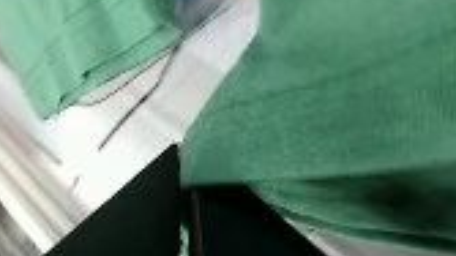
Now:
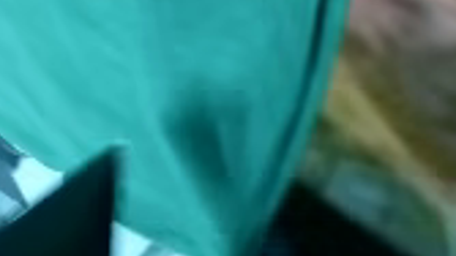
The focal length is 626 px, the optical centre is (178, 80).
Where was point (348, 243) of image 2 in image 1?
on the gripper
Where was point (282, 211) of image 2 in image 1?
on the gripper
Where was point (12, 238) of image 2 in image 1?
on the gripper
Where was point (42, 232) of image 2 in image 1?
on the gripper
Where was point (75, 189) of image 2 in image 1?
on the gripper
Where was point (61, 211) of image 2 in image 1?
on the gripper
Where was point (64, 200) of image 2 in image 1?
on the gripper
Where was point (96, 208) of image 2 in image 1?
on the gripper
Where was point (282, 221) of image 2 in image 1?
on the gripper
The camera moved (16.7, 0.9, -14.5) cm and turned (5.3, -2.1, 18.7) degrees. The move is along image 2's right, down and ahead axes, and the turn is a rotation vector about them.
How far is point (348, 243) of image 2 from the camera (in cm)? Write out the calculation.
Match in image 1: it moves with the camera, so can't triangulate
Depth ≈ 13.6 cm
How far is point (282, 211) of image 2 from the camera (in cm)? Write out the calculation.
Match in image 1: it moves with the camera, so can't triangulate
Depth ≈ 15.5 cm
